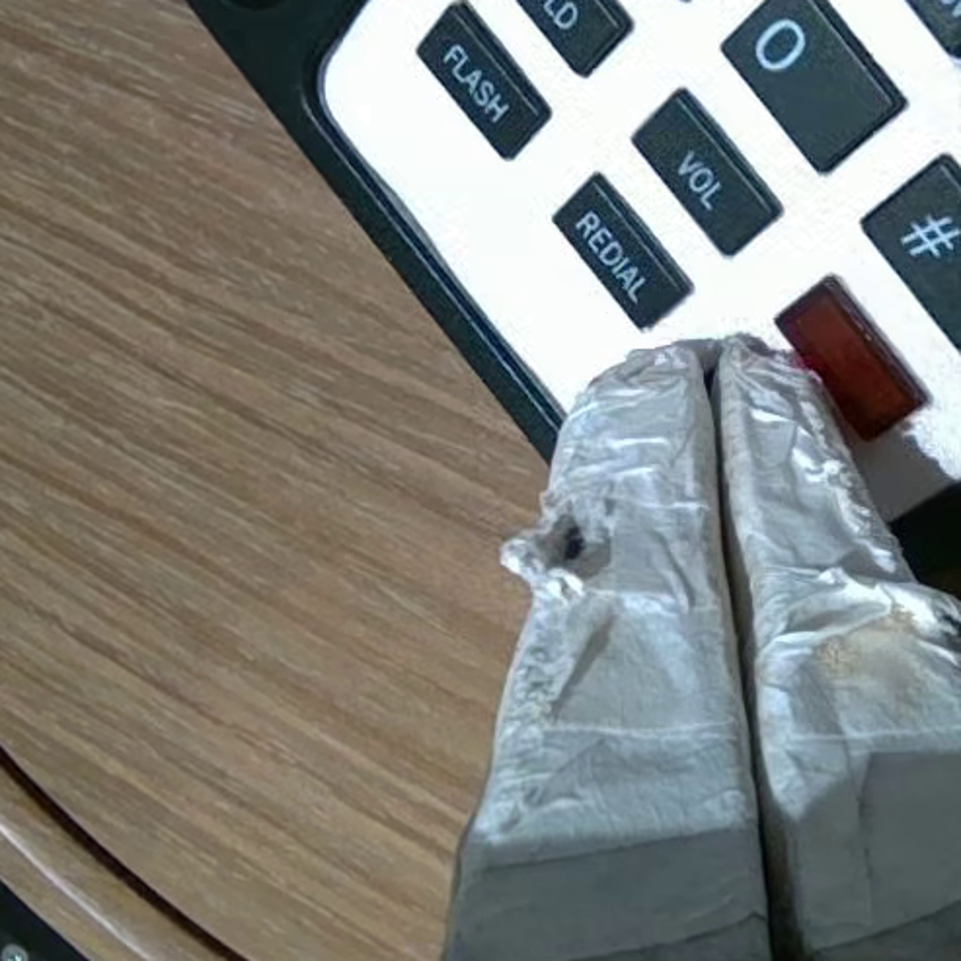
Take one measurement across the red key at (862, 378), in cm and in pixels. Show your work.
True span ≈ 1.6 cm
Opposite edges: (803, 296), (895, 424)
Apparent span = √((895 − 803)² + (424 − 296)²) = 158 px
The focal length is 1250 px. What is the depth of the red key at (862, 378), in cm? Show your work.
Depth = focal length × true span / apparent span = 1250 × 1.6 / 158 = 12.7 cm
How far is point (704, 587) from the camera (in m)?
0.096
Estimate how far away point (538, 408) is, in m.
0.143
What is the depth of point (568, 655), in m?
0.091
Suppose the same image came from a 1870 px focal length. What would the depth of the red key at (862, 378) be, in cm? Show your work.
Depth = focal length × true span / apparent span = 1870 × 1.6 / 158 = 18.9 cm
